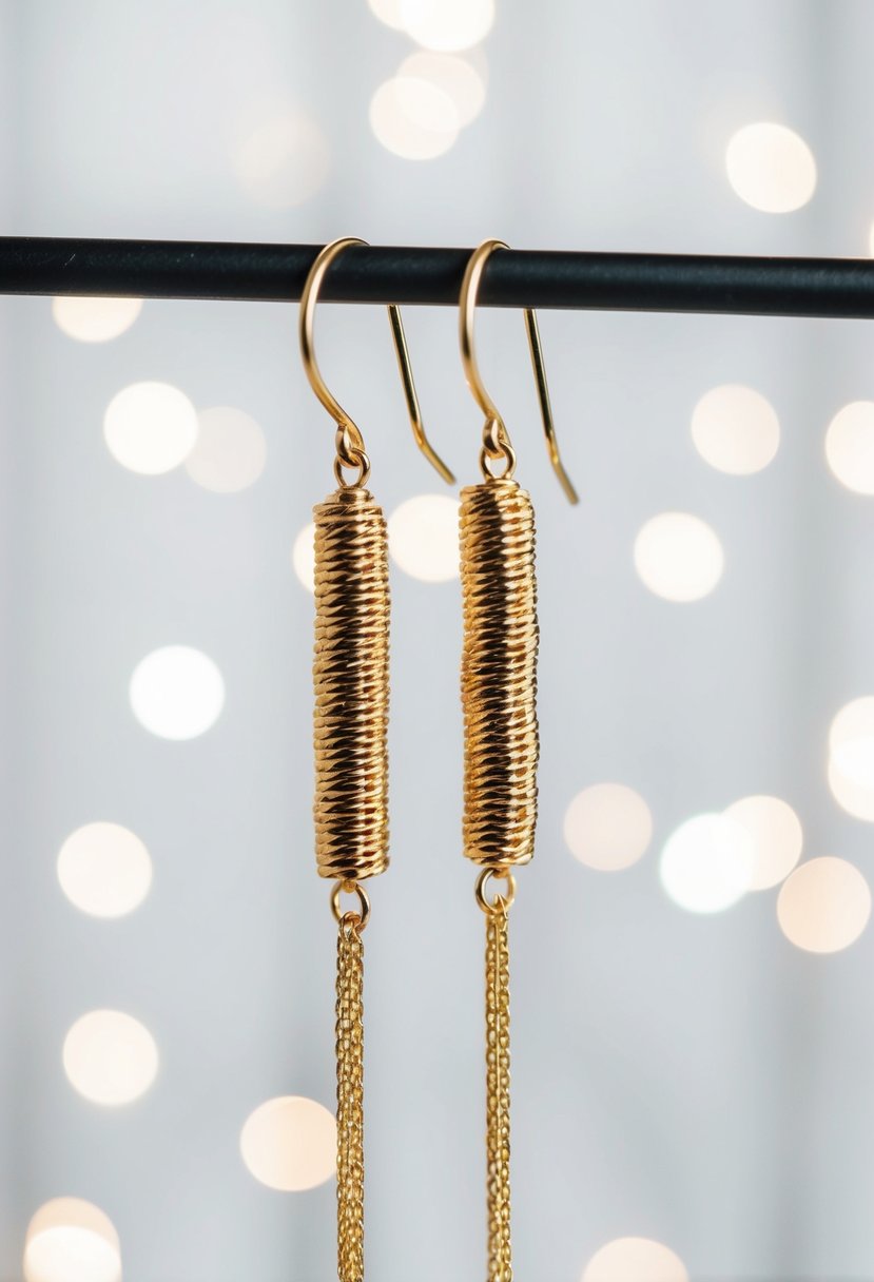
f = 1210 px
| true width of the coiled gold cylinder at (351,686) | 5 millimeters |
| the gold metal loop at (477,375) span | 17 millimeters |
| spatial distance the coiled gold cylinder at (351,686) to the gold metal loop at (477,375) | 21 millimeters |
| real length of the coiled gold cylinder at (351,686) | 26 millimeters |
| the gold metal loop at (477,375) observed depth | 76 millimeters |
